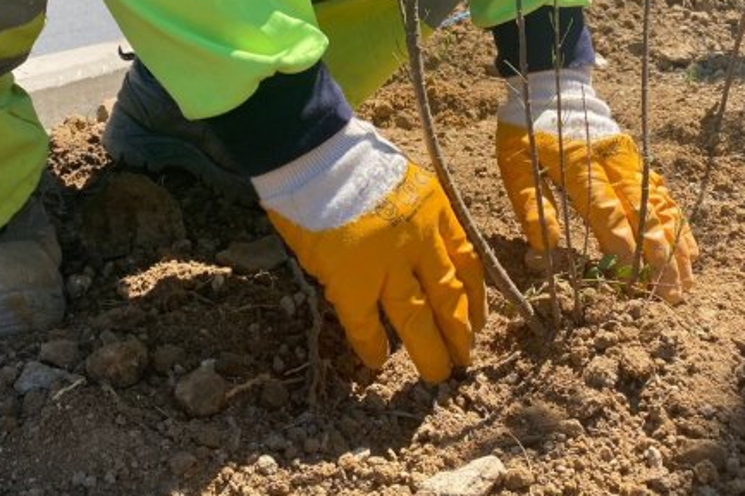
Operator: How far back from the lens is the small stone located at (460, 486)?
A. 105.1 cm B. 212.4 cm
Robot: A. 105.1 cm
Operator: distance from camera to the white glove cuff located at (334, 179)?
A. 64.2 cm B. 114.8 cm C. 205.1 cm
Robot: B. 114.8 cm
Operator: Check whether the distance from the camera to the yellow rubber glove located at (381, 247) exceeds 80 cm.
A. No B. Yes
Robot: B. Yes
Operator: What is the distance between the camera and the spot at (616, 279)?
A. 256.2 cm B. 124.0 cm
Robot: B. 124.0 cm
Operator: What's the distance from my viewpoint to the spot at (639, 260)?
A. 121.8 cm B. 238.4 cm
Robot: A. 121.8 cm
